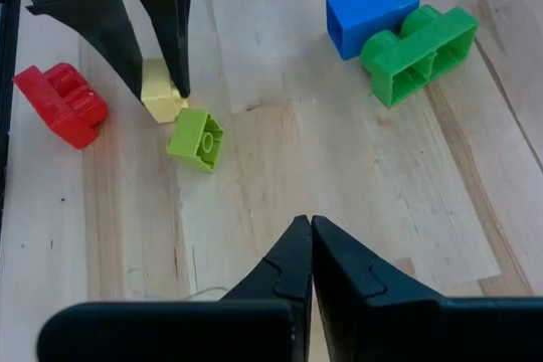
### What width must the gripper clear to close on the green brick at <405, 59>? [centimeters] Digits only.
4.2

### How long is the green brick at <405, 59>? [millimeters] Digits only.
66

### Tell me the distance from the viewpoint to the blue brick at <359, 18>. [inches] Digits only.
8.2

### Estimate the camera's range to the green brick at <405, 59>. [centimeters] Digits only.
19.1

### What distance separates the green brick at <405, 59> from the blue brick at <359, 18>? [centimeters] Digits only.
4.3

